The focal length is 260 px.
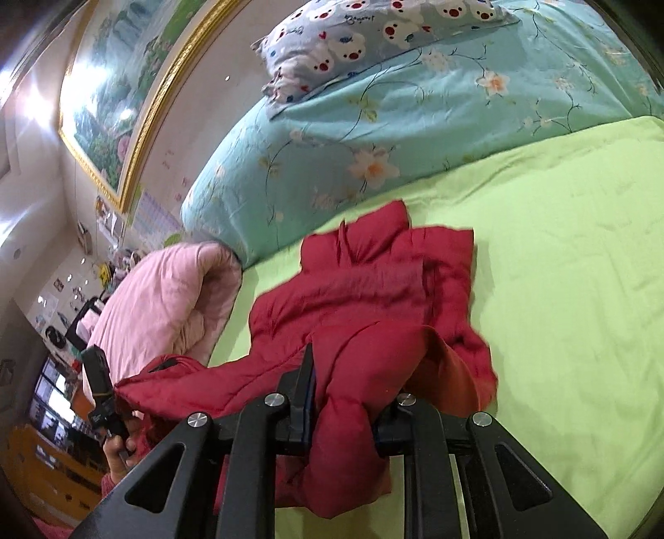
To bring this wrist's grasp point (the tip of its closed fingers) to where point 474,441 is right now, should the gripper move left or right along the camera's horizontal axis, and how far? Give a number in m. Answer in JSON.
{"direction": "right", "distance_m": 0.040}

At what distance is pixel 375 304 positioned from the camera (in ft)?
1.097

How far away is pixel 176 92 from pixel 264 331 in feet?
3.131

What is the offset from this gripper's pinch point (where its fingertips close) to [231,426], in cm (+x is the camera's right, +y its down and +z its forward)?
(-3.4, 1.0, -6.2)

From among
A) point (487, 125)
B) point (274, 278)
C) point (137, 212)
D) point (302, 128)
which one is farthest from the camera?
point (137, 212)

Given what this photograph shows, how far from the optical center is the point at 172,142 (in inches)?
30.70

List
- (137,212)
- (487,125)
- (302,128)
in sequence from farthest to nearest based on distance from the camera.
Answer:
(137,212)
(302,128)
(487,125)

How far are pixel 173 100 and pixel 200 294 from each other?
77.3 cm

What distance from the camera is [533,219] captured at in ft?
0.913

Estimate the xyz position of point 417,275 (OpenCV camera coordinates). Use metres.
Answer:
(0.104, -0.008, 0.304)

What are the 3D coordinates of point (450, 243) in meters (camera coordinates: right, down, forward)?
(0.162, -0.054, 0.324)

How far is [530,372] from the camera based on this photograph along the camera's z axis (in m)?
0.193

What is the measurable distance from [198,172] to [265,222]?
0.524 meters

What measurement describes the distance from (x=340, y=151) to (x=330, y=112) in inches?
3.41

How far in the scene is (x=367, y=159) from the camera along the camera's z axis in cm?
47.1

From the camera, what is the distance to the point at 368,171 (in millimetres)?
493

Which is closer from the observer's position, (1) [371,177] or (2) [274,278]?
(1) [371,177]

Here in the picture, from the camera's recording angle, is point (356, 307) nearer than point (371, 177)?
Yes

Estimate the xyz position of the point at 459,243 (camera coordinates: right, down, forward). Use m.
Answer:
(0.174, -0.054, 0.320)

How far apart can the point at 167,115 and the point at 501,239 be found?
1155 millimetres

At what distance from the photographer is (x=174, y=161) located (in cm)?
85.3

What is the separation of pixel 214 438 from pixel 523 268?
0.350 metres

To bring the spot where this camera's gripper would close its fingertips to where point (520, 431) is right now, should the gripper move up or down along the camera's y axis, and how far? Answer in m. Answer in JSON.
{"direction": "down", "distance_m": 0.104}

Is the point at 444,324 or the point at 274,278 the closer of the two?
the point at 444,324

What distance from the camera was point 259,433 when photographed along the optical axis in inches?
2.40

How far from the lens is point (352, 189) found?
0.538 meters

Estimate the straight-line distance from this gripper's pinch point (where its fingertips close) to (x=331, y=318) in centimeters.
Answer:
22.9
